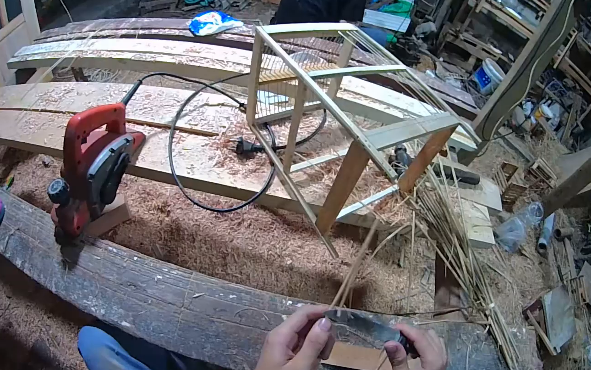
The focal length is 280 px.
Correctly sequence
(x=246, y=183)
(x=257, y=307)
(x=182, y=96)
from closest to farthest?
(x=257, y=307), (x=246, y=183), (x=182, y=96)

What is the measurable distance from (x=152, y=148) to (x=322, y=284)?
628mm

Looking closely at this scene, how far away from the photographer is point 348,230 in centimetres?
97.1

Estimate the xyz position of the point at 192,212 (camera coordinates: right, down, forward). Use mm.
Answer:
(-324, 80, 843)

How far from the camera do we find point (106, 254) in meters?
0.378

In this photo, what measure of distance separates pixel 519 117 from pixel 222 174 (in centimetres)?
289.9

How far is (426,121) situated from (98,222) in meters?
0.958

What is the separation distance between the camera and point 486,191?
0.640m

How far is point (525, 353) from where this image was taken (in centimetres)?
37.3

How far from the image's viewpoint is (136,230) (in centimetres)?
79.3

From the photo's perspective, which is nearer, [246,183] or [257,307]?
[257,307]

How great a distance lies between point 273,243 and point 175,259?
1.044 ft

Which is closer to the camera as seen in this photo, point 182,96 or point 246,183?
point 246,183

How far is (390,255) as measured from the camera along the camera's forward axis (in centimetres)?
104.2

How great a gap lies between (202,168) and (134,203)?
1.628 ft

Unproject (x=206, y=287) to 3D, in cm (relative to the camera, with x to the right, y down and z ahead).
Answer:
(-13.6, 14.9, 38.6)

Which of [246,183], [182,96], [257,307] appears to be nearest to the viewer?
[257,307]

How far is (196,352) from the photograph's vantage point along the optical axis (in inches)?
12.79

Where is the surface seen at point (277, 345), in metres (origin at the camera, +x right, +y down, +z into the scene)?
(-0.021, 0.157, 0.245)

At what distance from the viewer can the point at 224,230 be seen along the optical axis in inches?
33.48

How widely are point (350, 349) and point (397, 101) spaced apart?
0.685 m

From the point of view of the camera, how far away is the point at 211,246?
81.8 cm
